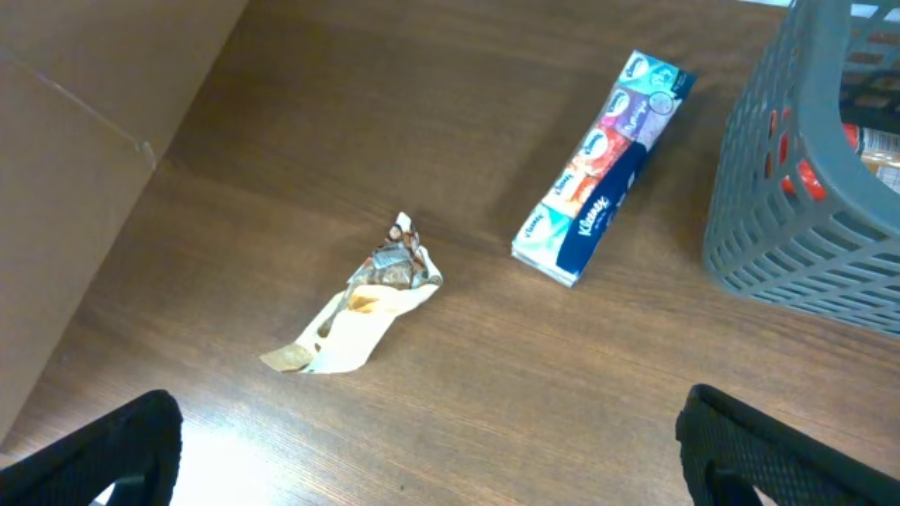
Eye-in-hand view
Compute the lateral displacement of the basket located at (x=802, y=248) from the center of the fingertips.

226 millimetres right

